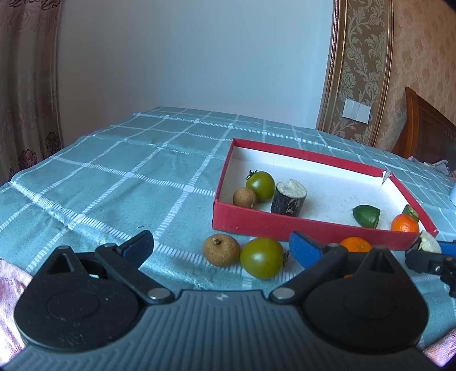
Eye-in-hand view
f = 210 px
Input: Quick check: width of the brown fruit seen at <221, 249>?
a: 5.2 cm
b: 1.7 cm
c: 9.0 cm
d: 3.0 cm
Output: d
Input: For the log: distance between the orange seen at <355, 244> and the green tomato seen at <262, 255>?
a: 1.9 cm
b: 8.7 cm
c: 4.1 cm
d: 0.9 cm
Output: b
